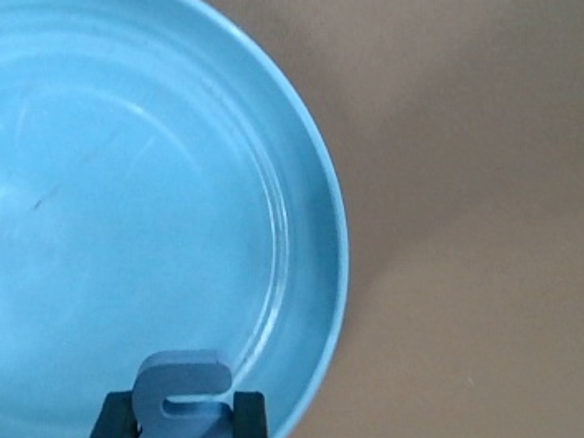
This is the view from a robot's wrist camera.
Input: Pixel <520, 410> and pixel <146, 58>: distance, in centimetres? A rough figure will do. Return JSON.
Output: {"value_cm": 20}
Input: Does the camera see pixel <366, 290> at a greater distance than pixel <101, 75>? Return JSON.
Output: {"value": true}
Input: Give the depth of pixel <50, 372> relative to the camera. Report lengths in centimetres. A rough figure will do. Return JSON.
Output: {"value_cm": 23}
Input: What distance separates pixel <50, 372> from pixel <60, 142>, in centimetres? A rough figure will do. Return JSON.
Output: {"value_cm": 9}
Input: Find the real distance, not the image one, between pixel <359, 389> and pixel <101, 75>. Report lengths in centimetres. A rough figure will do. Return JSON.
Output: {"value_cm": 15}
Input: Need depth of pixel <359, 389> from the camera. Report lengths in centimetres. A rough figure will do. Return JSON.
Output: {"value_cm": 25}
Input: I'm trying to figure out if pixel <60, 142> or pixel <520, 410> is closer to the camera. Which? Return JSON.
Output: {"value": "pixel <60, 142>"}
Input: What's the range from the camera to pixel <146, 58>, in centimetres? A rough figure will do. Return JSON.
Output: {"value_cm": 21}
